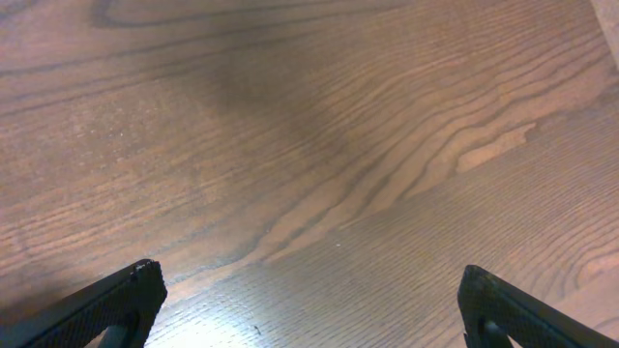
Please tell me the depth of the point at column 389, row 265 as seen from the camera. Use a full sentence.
As far as I can tell, the point at column 389, row 265 is 12.4 in from the camera.
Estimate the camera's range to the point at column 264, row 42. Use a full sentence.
The distance between the camera and the point at column 264, row 42 comes out to 12.0 in.
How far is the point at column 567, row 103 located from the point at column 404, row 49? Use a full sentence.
The segment joining the point at column 567, row 103 and the point at column 404, row 49 has a length of 8.9 in.
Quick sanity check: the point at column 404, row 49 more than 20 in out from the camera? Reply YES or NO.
NO
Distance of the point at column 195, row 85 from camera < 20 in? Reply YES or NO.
YES
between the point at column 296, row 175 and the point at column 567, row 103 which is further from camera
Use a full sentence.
Of the two, the point at column 296, row 175 and the point at column 567, row 103, the farther is the point at column 567, row 103.
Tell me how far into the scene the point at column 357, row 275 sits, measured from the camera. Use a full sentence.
From the lens, the point at column 357, row 275 is about 12.1 in away.
